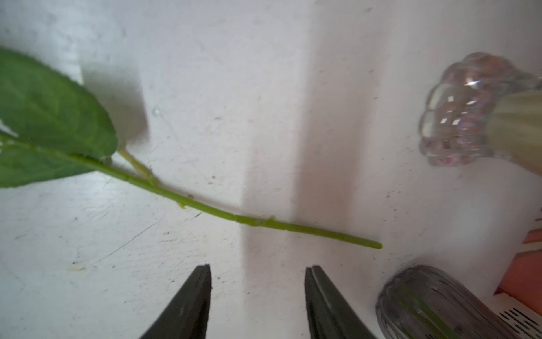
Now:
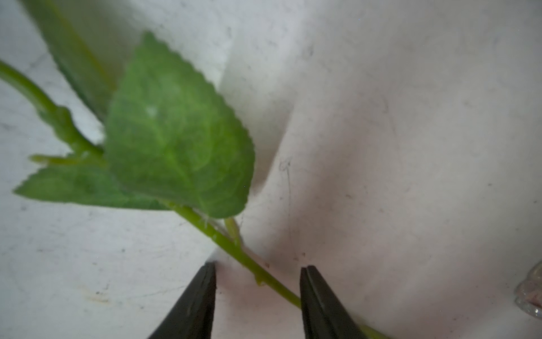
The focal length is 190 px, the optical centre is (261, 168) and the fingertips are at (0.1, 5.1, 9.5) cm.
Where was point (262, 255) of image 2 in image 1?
[182, 188]
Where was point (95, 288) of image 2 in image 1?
[70, 259]
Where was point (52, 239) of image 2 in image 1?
[22, 225]
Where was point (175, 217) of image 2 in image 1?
[100, 178]
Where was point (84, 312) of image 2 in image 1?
[71, 284]
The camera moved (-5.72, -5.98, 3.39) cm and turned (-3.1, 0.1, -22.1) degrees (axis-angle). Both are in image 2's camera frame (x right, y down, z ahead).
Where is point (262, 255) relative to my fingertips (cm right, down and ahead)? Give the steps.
Match in image 1: (182, 188)
Lens distortion: small
Without the rotation = (182, 188) rotated by (3.1, -0.1, 22.1) degrees = (182, 147)
Disparity in y = 147 - 255 = -108 px
Pixels from centre = 147 - 168 = -21 px
Depth = (focal length * move down - pixels from centre * move ahead) / disparity = (190 * (-5.98) - (-21) * 3.39) / (-108) = (-1136.2 - (-71.19)) / (-108) = -1065.01 / (-108) = 9.9 cm
Right of the camera ~ 0.0 cm
Down from the camera ~ 4.2 cm
From the fingertips = (right, down, depth) - fingertips = (0.0, 4.2, 9.9) - (0.1, 5.1, 9.5) = (-0.1, -0.9, 0.4) cm
Would the fingertips close on that exact spot? maybe
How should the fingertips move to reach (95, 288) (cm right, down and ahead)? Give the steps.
Match in image 1: (70, 259)
Lens distortion: small
Without the rotation = (70, 259) rotated by (3.1, -0.1, 22.1) degrees = (54, 170)
Disparity in y = 170 - 288 = -118 px
Pixels from centre = 170 - 168 = 2 px
Depth = (focal length * move down - pixels from centre * move ahead) / disparity = (190 * (-5.98) - 2 * 3.39) / (-118) = (-1136.2 - 6.78) / (-118) = -1142.98 / (-118) = 9.7 cm
Right of the camera ~ -8.6 cm
Down from the camera ~ 5.8 cm
From the fingertips = (right, down, depth) - fingertips = (-8.6, 5.8, 9.7) - (0.1, 5.1, 9.5) = (-8.7, 0.7, 0.2) cm
Would the fingertips close on that exact spot? no
